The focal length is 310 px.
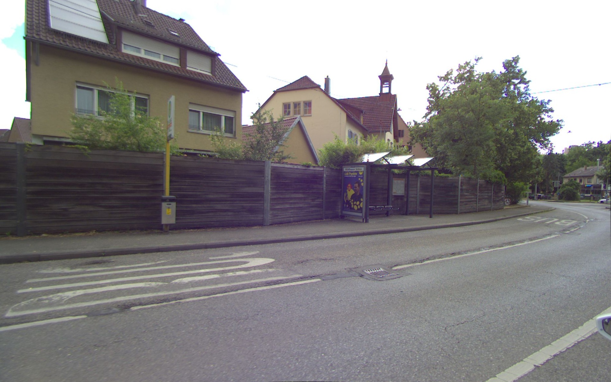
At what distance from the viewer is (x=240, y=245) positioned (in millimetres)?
7515

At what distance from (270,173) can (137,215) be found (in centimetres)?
408

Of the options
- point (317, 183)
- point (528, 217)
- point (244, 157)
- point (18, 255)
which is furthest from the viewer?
point (528, 217)

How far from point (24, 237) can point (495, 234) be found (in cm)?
1340

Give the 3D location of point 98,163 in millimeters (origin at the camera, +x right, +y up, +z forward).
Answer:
(-5266, 731, 7876)

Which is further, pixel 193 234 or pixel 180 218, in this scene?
pixel 180 218

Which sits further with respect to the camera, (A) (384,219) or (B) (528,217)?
(B) (528,217)

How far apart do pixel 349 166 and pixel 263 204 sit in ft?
14.1

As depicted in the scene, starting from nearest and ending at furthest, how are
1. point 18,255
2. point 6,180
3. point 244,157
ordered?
point 18,255 < point 6,180 < point 244,157

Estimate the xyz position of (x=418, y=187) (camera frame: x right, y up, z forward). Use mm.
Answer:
(5892, 314, 16621)

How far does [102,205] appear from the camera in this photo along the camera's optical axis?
314 inches

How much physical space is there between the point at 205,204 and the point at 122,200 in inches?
83.6

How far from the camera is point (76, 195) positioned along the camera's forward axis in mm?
7686

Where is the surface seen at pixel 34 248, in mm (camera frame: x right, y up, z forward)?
(-5254, -1020, 6014)

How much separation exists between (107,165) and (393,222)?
30.5 ft

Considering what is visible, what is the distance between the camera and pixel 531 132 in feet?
140

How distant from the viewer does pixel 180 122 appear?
1657 cm

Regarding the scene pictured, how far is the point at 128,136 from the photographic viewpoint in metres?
8.88

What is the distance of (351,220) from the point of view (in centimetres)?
1184

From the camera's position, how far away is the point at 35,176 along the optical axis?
23.8 feet

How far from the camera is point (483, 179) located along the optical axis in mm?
21176

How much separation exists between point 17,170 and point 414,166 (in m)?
14.8

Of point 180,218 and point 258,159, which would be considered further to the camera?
point 258,159
